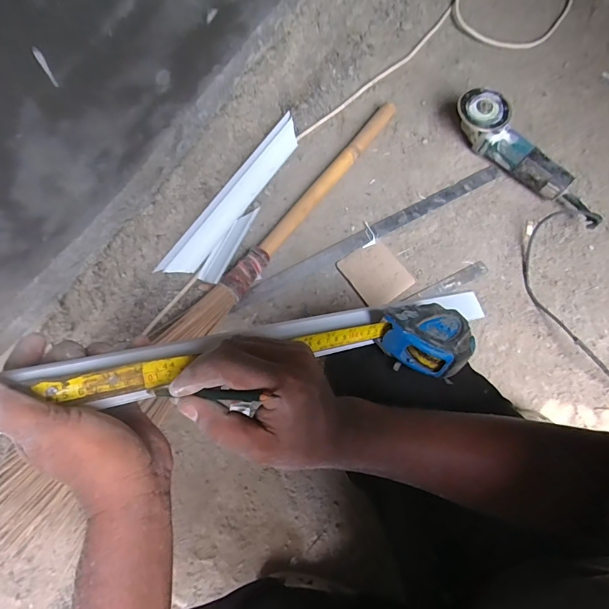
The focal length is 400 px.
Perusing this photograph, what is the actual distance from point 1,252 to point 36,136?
139 millimetres

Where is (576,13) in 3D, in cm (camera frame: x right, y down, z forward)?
(64.9, -69.5, 96.2)

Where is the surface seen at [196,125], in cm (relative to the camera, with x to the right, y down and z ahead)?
(-17.4, -28.8, 64.8)

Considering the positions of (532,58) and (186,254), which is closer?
(186,254)

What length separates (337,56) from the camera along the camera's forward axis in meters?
0.90

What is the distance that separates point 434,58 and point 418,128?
19.5 centimetres

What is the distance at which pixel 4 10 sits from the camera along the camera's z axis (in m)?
0.34

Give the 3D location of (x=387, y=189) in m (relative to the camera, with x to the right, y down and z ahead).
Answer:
(0.172, -0.239, 0.838)

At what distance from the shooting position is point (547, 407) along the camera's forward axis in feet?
2.33

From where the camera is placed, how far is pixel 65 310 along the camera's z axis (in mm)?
630

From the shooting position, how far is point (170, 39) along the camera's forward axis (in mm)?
509

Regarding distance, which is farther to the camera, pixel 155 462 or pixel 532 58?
pixel 532 58

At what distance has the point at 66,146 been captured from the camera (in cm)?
46.0

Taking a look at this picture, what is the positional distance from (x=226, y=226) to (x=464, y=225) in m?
0.48

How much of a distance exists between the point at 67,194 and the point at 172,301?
31.0 cm

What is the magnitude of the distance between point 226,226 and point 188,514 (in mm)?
528

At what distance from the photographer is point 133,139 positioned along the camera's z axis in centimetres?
54.4

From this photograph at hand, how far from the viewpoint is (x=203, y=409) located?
0.28 metres

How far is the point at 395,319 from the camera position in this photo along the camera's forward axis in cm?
40.2

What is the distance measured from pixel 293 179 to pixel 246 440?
0.67m

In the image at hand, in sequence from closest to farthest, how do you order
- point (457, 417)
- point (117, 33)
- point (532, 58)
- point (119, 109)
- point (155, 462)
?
point (155, 462) < point (457, 417) < point (117, 33) < point (119, 109) < point (532, 58)

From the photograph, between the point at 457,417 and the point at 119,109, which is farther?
the point at 119,109

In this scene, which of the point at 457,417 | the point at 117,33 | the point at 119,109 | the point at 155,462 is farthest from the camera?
the point at 119,109
